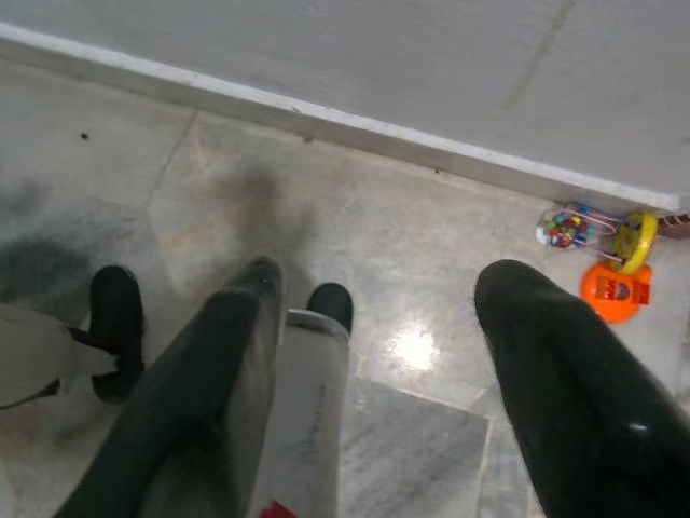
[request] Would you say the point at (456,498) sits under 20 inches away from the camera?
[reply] no
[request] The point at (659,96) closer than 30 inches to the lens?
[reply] yes
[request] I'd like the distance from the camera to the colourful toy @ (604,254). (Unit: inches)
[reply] about 25.0 inches
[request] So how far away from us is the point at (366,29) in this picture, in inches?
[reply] about 15.4 inches
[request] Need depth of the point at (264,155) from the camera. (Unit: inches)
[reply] about 26.1 inches
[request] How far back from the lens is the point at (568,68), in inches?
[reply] about 14.6 inches
